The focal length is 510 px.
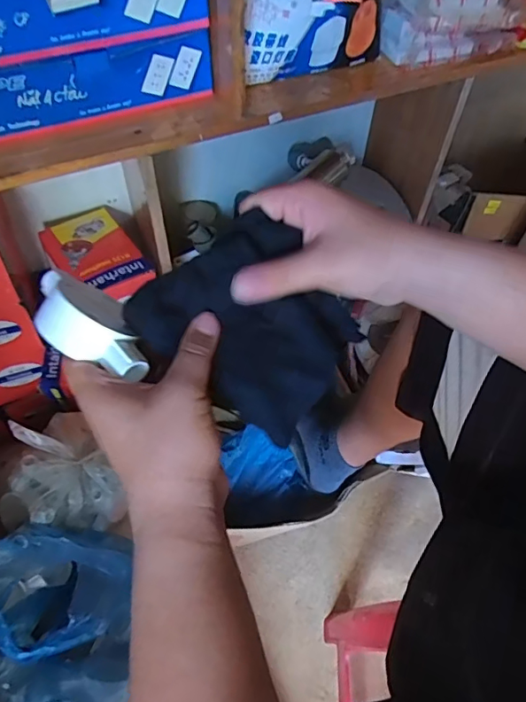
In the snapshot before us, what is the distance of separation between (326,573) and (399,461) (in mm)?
256

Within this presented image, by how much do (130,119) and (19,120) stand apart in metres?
0.124

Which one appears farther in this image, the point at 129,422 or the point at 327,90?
the point at 327,90

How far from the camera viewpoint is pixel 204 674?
0.227 metres

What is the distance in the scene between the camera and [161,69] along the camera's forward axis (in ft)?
1.983

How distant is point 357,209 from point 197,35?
404mm

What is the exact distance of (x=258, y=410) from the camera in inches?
13.05

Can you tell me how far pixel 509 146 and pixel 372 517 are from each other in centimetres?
86.8

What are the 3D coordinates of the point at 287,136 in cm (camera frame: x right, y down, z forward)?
(4.4, -39.2, 93.0)

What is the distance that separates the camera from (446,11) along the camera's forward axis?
64.0 centimetres

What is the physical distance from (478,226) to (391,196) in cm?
17.1

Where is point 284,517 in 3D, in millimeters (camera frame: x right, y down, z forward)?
(38, 289, 888)

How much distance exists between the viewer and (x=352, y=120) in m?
0.889

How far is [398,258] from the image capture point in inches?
12.75

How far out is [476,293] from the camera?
1.085 feet

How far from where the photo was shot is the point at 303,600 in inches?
36.33

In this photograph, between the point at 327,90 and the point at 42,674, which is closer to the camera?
the point at 42,674

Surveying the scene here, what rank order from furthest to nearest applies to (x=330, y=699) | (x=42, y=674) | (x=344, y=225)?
(x=330, y=699)
(x=42, y=674)
(x=344, y=225)

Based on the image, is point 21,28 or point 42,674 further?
point 42,674

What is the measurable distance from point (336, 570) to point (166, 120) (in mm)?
812

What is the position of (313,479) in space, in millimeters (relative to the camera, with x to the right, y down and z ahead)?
(88, 225, 897)

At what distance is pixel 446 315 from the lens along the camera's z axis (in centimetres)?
35.6

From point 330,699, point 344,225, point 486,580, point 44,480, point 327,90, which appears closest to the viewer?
point 344,225
